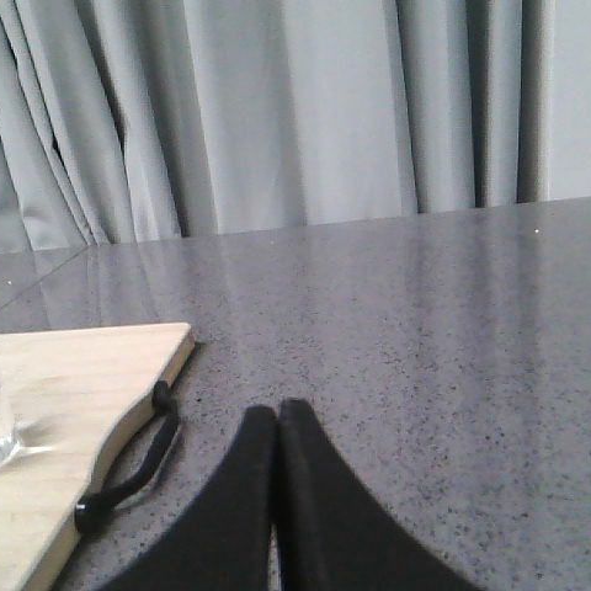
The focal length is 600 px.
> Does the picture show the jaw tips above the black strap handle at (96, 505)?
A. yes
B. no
A. yes
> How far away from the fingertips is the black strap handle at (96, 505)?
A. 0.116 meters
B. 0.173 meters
B. 0.173 meters
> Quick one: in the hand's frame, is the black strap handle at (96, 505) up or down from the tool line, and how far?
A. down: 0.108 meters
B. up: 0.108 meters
A. down: 0.108 meters
